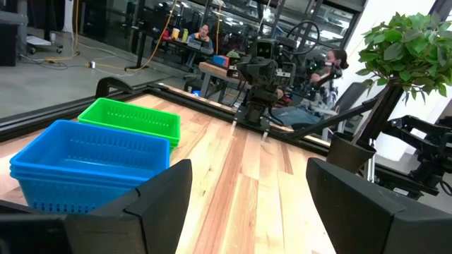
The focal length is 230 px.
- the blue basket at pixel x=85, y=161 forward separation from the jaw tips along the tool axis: 198 millimetres
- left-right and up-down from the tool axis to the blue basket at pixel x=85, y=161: left: 219 millimetres / down: 103 millimetres
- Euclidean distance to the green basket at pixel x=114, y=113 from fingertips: 400 millimetres
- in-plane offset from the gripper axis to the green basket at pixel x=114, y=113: left: 229 millimetres / down: 65 millimetres
